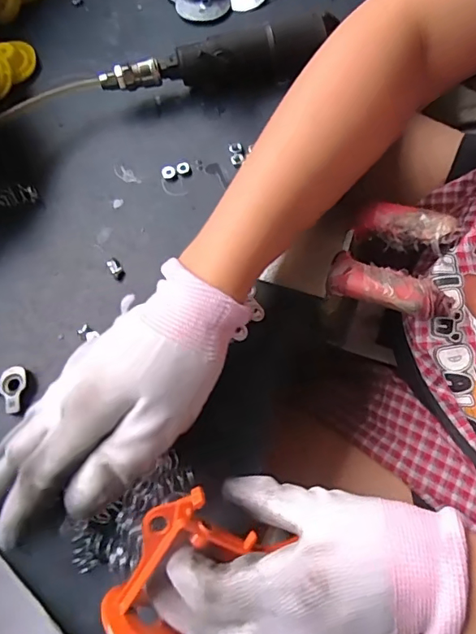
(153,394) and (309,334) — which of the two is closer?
(153,394)

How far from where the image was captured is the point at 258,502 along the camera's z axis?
27.6cm

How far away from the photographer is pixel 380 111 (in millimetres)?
276

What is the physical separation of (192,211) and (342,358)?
187mm

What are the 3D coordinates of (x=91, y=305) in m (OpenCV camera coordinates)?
(-0.102, -0.012, 0.355)

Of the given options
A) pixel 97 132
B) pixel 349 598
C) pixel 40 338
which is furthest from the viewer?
pixel 97 132

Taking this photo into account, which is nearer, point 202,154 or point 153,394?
point 153,394

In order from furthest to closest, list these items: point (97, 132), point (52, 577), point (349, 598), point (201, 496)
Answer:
1. point (97, 132)
2. point (52, 577)
3. point (201, 496)
4. point (349, 598)

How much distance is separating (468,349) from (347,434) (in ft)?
0.461

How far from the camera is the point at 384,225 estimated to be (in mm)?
314

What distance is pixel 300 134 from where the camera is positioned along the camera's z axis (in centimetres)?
27.0

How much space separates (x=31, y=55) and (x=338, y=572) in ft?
1.548

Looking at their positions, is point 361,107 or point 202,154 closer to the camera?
point 361,107

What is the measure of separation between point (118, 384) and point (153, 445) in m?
0.034

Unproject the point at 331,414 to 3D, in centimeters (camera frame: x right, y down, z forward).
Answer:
(8.1, 7.9, 42.3)

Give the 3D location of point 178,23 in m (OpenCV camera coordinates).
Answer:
(-0.057, -0.283, 0.433)

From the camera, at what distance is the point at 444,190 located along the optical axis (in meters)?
0.424

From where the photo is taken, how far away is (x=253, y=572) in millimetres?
238

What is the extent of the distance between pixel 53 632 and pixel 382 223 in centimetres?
29.5

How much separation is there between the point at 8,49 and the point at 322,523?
453mm

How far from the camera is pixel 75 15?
45.1 cm

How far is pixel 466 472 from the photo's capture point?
1.182ft

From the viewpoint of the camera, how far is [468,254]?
0.979ft
